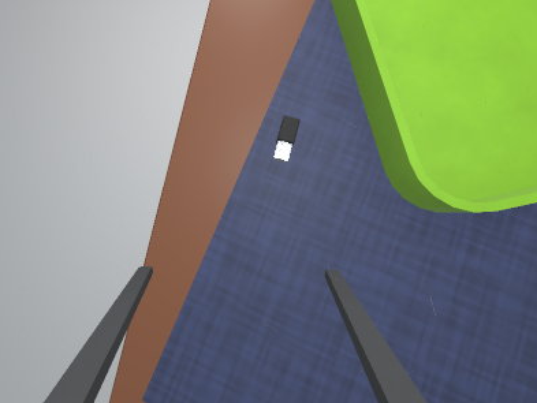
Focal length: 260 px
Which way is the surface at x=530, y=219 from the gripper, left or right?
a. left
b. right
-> b
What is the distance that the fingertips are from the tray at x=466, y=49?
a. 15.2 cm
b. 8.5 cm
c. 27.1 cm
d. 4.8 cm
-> c
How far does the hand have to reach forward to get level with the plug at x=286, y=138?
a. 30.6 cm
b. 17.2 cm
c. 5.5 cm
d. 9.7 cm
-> d
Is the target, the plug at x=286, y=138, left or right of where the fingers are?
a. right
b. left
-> a
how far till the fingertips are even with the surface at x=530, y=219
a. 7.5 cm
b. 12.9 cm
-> a
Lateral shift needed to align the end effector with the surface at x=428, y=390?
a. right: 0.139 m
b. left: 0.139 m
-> a
